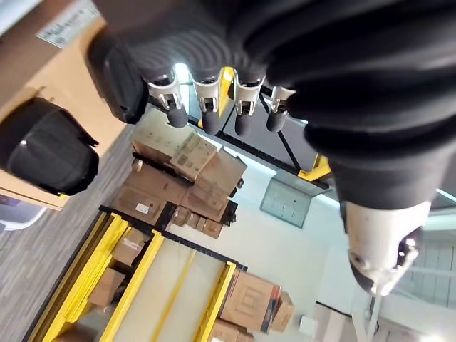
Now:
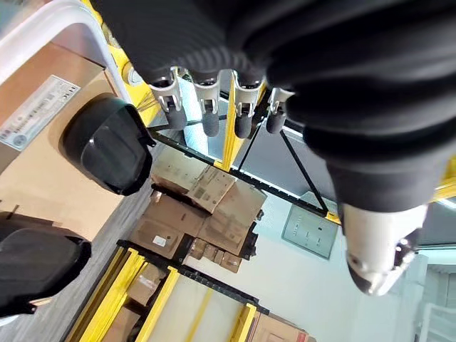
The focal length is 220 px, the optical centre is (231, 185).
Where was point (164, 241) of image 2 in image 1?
[146, 208]
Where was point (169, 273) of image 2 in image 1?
[153, 237]
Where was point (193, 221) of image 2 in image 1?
[175, 190]
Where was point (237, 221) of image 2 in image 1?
[219, 188]
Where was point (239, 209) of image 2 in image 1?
[221, 176]
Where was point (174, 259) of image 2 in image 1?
[157, 226]
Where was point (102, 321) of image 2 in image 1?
[88, 281]
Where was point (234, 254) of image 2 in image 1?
[216, 221]
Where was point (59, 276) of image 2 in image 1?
[76, 182]
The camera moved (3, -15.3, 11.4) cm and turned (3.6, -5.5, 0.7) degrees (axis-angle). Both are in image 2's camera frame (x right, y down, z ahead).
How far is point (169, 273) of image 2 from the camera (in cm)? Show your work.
Match in image 1: (153, 237)
Lens distortion: small
Without the rotation = (153, 237) rotated by (-3.6, 5.5, -0.7) degrees = (176, 251)
Disparity in y = 251 - 273 = -22 px
Pixels from centre = 251 - 185 = 66 px
Depth = (focal length * move down - pixels from centre * move ahead) / disparity = (220 * (-15.3) - 66 * 11.4) / (-22) = (-3366 - 752.4) / (-22) = -4118.4 / (-22) = 187.2 cm
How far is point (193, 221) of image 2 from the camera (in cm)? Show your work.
Match in image 1: (175, 190)
Lens distortion: small
Without the rotation = (175, 190) rotated by (-3.6, 5.5, -0.7) degrees = (197, 204)
Disparity in y = 204 - 221 = -17 px
Pixels from centre = 204 - 185 = 19 px
Depth = (focal length * move down - pixels from centre * move ahead) / disparity = (220 * (-15.3) - 19 * 11.4) / (-17) = (-3366 - 216.6) / (-17) = -3582.6 / (-17) = 210.7 cm
